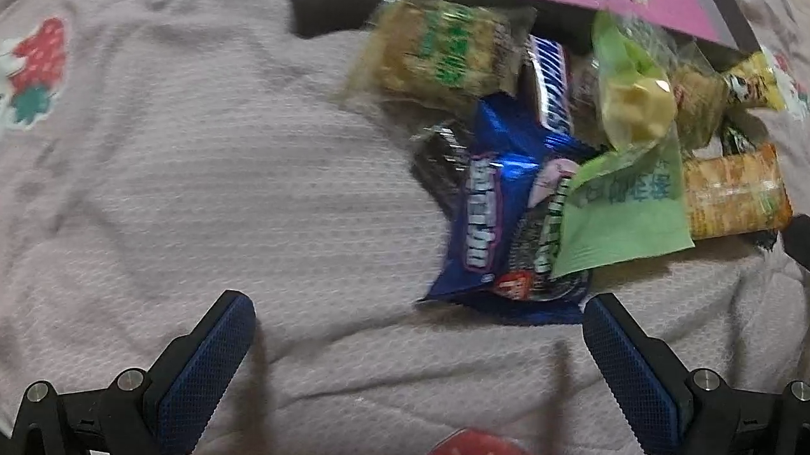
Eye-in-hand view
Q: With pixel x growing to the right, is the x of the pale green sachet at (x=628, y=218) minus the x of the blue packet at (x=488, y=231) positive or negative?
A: positive
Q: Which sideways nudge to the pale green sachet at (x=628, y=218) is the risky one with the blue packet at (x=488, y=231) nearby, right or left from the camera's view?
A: left
